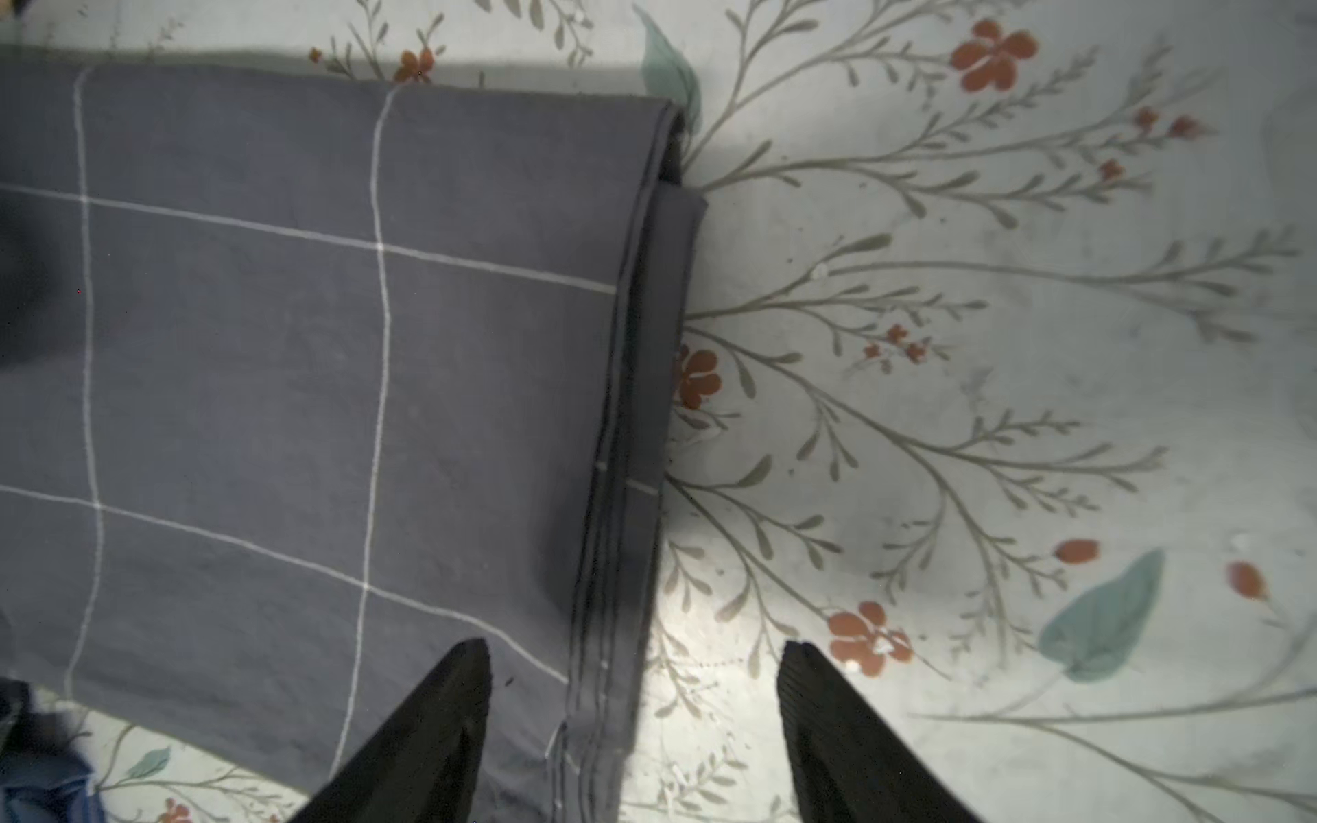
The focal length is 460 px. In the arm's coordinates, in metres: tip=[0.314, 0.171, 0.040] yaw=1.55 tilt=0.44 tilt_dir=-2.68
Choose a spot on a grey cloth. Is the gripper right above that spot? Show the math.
Grey cloth: at (335, 358)
Spot straight below the gripper: (671, 596)
Gap right in the image ≈ -0.081 m
Gap up in the image ≈ 0.059 m
Image right, in the arm's axes = (cos(yaw), sin(yaw)) = (cos(1.55), sin(1.55)) = (0.021, 1.000)
Image up, in the arm's axes = (-sin(yaw), cos(yaw)) = (-1.000, 0.021)
Move = gap right × image right + gap up × image up = -0.081 × (0.021, 1.000) + 0.059 × (-1.000, 0.021) = (-0.061, -0.080) m
Target = tip + move = (0.314, 0.171) + (-0.061, -0.080) = (0.253, 0.091) m
Length of the move = √((-0.061)² + (-0.080)²) = 0.101 m
Lined up (within 0.02 m)? 0.101 ≥ 0.02, so no
